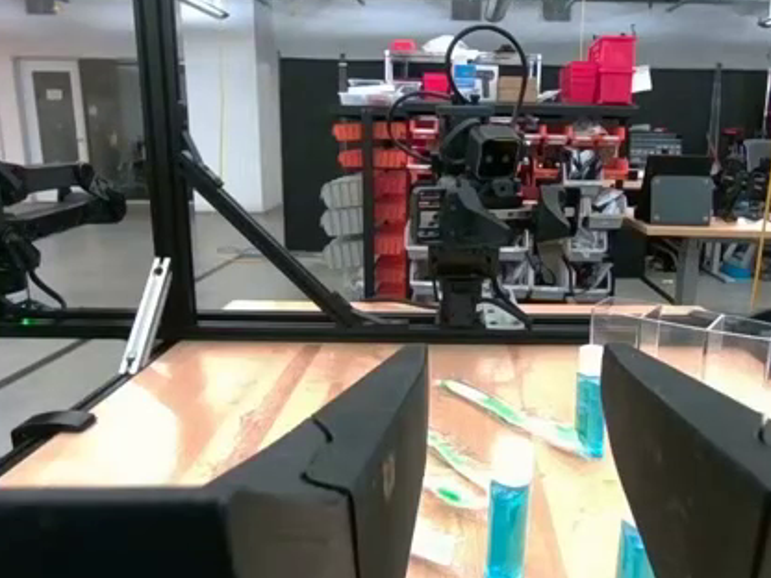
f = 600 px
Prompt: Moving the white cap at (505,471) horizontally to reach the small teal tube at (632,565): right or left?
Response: right

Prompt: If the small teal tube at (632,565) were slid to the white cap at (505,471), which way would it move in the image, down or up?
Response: up

